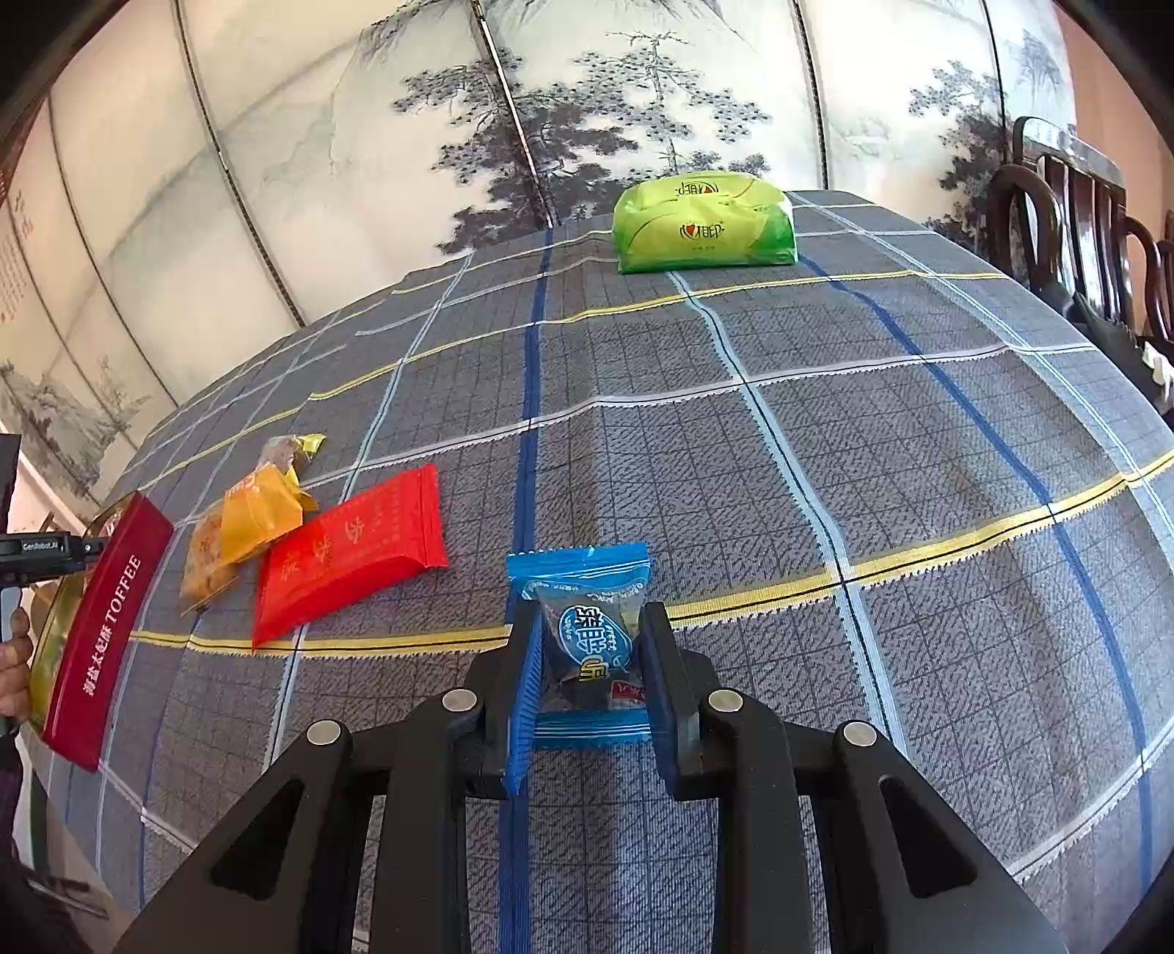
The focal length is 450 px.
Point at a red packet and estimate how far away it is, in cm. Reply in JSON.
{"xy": [381, 538], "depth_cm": 16.8}
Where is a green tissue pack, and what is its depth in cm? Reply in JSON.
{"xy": [695, 220], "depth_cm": 27.1}
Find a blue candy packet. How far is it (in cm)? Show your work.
Pixel: (588, 591)
Edge pixels: (577, 548), (591, 710)
Size in the image = √((591 − 577)² + (710 − 548)²) = 163 px
Actual size ≈ 4.5 cm
Distance = focal length × actual size ÷ size in the image = 450 × 4.5 ÷ 163 = 12.4 cm
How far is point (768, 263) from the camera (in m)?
0.279
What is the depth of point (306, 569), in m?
0.169
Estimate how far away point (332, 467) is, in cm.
24.1
